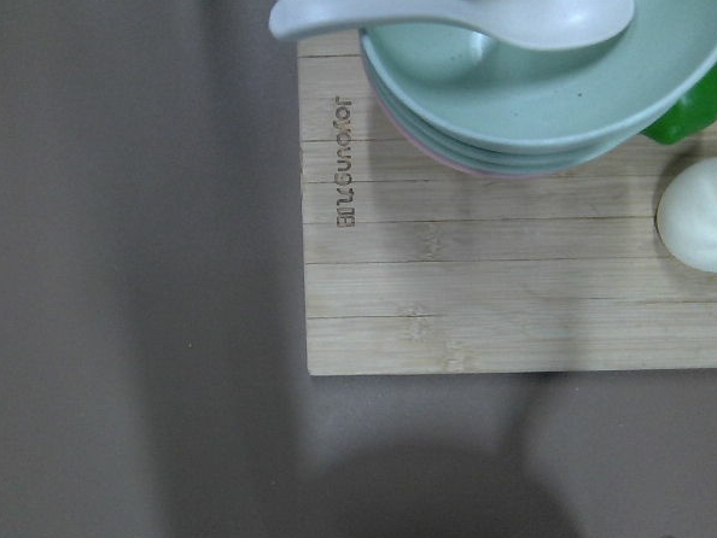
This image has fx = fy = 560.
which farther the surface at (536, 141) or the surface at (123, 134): the surface at (123, 134)
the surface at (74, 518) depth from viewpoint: 0.342 meters
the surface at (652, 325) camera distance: 0.318 meters
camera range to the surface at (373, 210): 0.314 meters
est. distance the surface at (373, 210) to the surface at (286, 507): 0.186 meters
